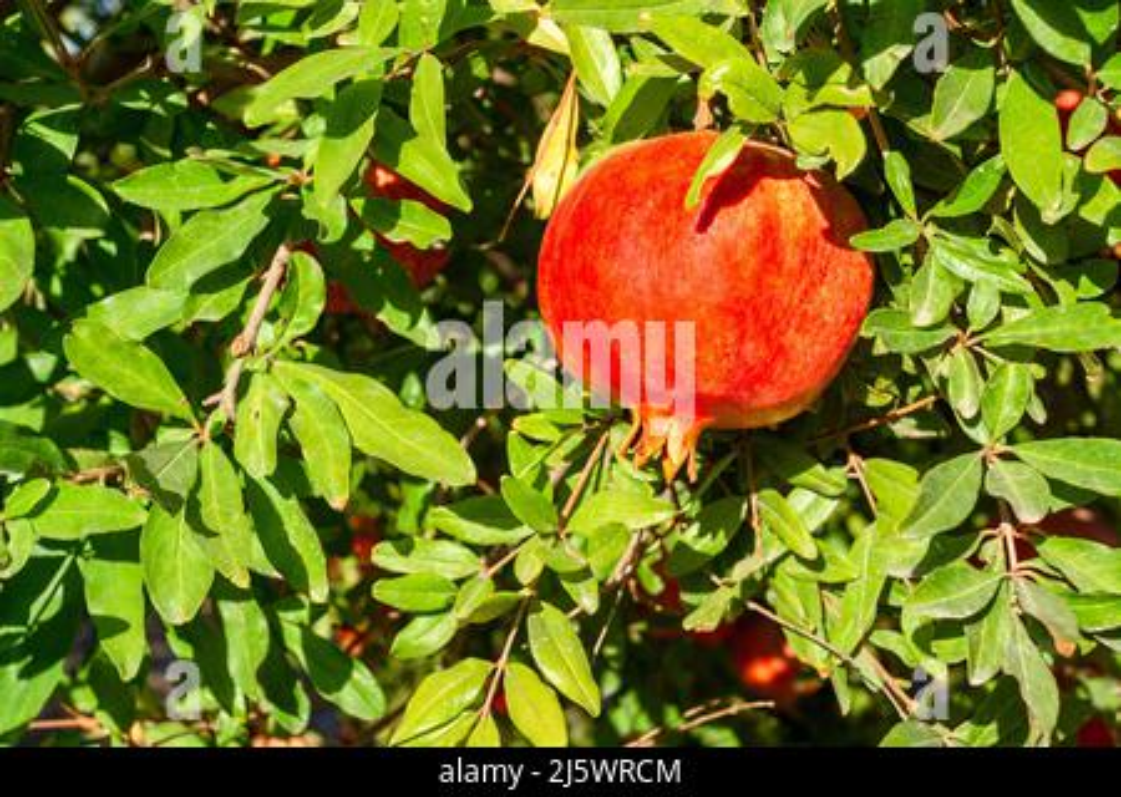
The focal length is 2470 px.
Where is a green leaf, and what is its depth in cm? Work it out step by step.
Pixel: (389, 427)
Opposite edges: (280, 362), (474, 481)
Span in the image = √((474 - 280)² + (481 - 362)²) = 228 px
Real span ≈ 6.4 cm
Depth = focal length · real span / span in the image = 2470 · 6.4 / 228 = 69.3 cm
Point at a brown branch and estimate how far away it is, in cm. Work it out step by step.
Pixel: (250, 332)
Opposite edges: (222, 409), (285, 245)
Span in the image = √((285 - 222)² + (409 - 245)²) = 176 px
Real span ≈ 4.9 cm
Depth = focal length · real span / span in the image = 2470 · 4.9 / 176 = 68.8 cm
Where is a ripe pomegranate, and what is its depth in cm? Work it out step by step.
Pixel: (708, 285)
Opposite edges: (539, 272), (868, 302)
Span in the image = √((868 - 539)² + (302 - 272)²) = 330 px
Real span ≈ 8.7 cm
Depth = focal length · real span / span in the image = 2470 · 8.7 / 330 = 65.1 cm
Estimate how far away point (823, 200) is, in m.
0.664
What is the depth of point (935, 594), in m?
0.672
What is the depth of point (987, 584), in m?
0.676
